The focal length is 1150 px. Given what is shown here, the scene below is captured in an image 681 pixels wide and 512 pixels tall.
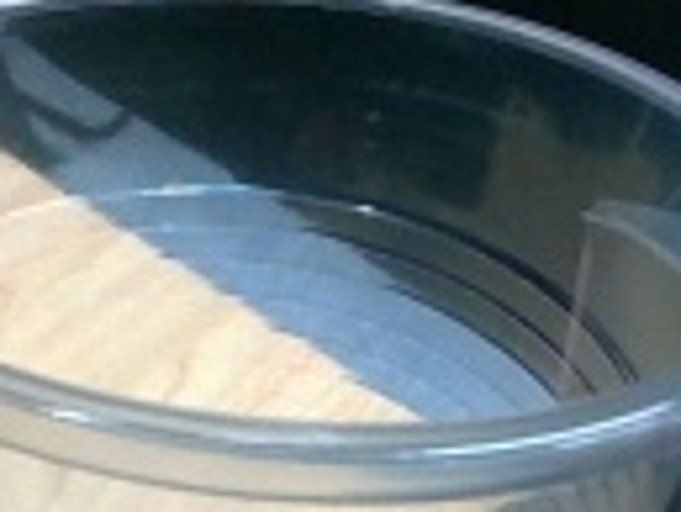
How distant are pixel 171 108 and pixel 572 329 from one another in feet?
0.170

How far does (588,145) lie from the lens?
112 millimetres

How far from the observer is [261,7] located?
0.433 feet

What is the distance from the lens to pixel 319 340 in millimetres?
150

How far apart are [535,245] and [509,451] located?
0.061 metres

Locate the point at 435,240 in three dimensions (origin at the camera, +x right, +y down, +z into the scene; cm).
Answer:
(1.0, -0.2, 13.5)

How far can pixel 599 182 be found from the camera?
11.1 cm

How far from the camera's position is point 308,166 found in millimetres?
141

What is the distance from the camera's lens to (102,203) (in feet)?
0.450

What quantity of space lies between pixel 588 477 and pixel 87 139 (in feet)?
0.263

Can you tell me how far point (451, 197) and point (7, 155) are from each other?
0.049 metres

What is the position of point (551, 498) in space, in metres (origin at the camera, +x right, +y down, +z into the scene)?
(0.011, 0.014, 0.068)

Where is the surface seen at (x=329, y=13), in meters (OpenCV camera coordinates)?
(-0.002, -0.028, 0.132)

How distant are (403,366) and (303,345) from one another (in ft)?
0.051

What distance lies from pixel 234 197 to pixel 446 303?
0.029 metres

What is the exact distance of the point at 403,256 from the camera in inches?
5.50

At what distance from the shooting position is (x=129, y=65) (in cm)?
12.9

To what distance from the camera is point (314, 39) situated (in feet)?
0.436
